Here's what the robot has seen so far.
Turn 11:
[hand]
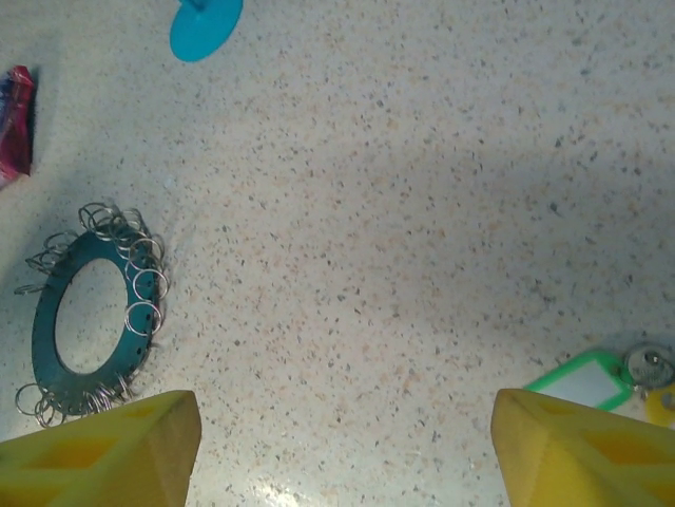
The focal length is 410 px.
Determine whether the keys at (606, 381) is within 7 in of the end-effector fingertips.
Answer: yep
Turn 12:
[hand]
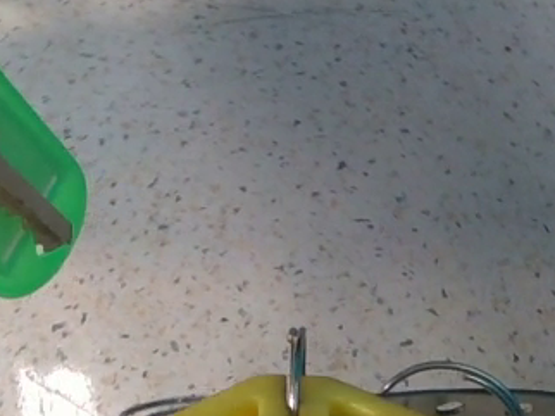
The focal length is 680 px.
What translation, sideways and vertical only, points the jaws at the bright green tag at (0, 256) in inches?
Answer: Go 1.4 in left and 1.0 in up.
